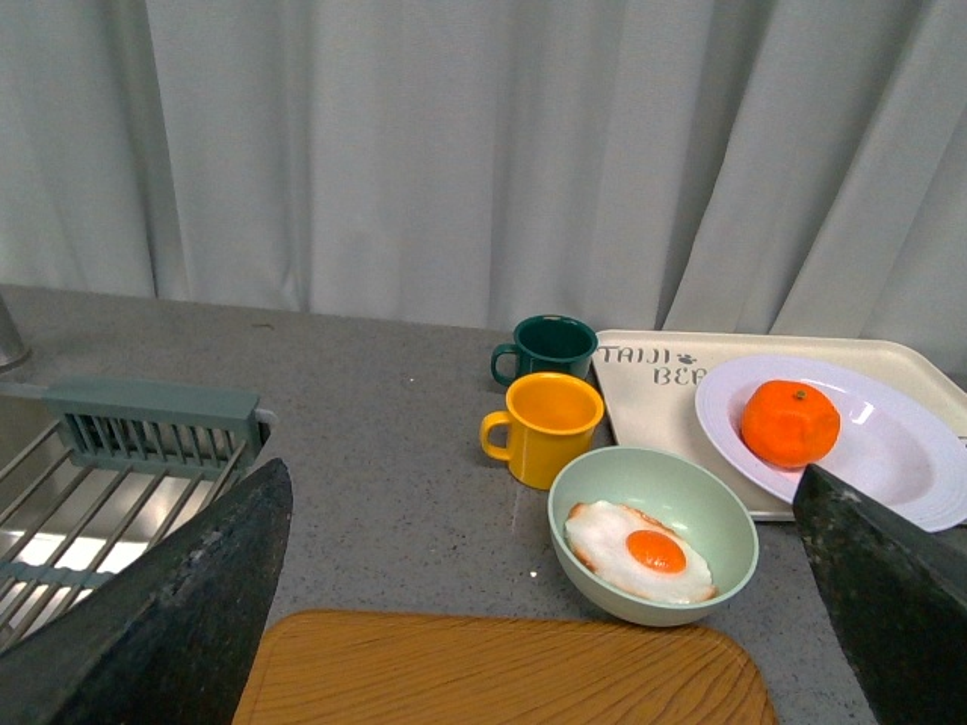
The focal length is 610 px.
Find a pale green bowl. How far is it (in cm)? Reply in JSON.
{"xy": [656, 482], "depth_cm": 44.3}
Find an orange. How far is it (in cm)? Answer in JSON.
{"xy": [790, 422], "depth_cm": 49.3}
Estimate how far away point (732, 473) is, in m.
0.512
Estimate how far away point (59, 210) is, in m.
0.657
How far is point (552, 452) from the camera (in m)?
0.456
